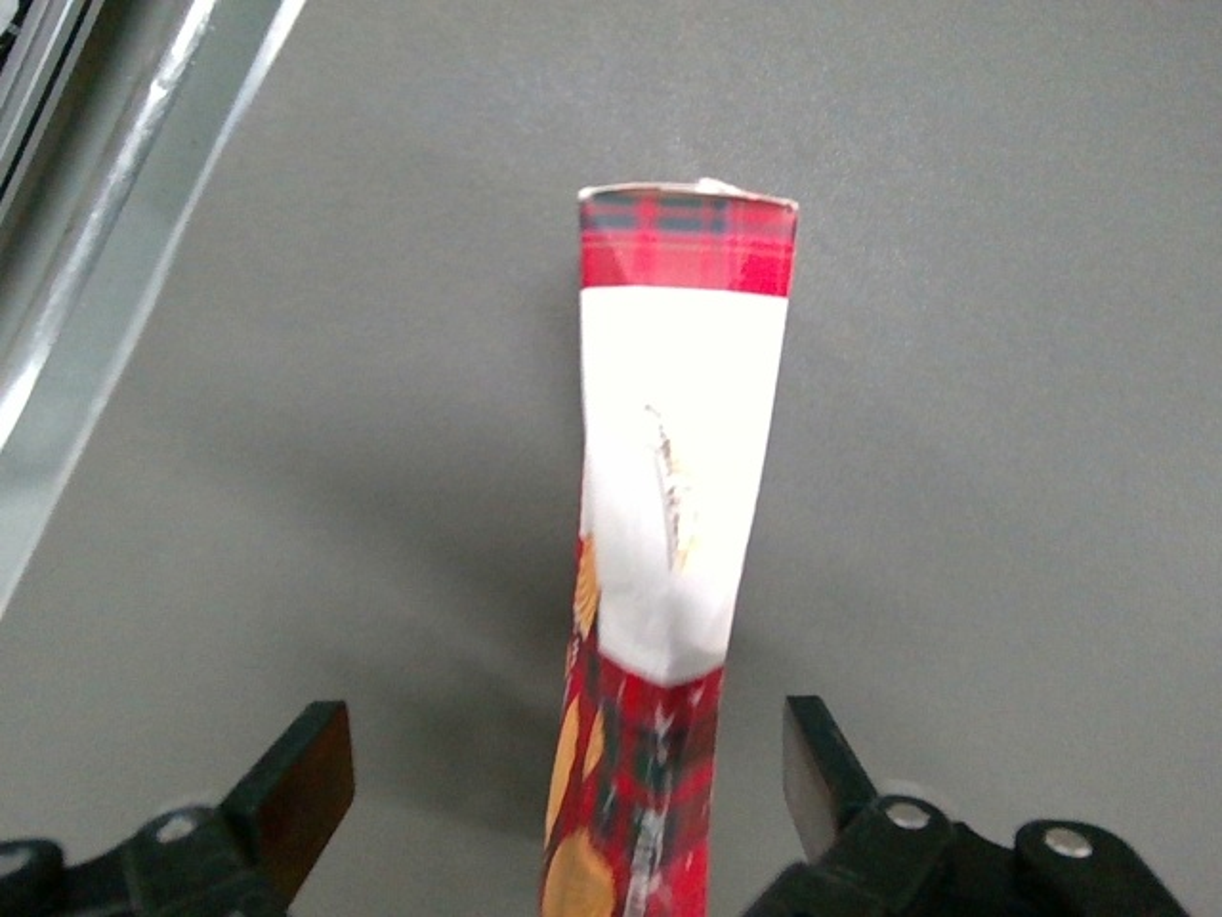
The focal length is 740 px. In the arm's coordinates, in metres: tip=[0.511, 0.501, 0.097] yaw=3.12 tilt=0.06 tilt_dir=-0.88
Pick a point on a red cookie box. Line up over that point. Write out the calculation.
Red cookie box: pixel (678, 497)
Where the gripper would land: (564, 692)
Gap right in the image: about 0.025 m
Gap up in the image: about 0.049 m
Image right, in the arm's axes = (cos(yaw), sin(yaw)) = (cos(3.12), sin(3.12)) = (-1.000, 0.022)
Image up, in the arm's axes = (-sin(yaw), cos(yaw)) = (-0.022, -1.000)
Move = gap right * image right + gap up * image up = 0.025 * (-1.000, 0.022) + 0.049 * (-0.022, -1.000) = (-0.026, -0.048) m
Goal = tip + move = (0.511, 0.501) + (-0.026, -0.048) = (0.485, 0.453) m
Distance to move = sqrt((-0.026)^2 + (-0.048)^2) = 0.055 m
Already lined up (within 0.02 m)? 0.055 >= 0.02, so no
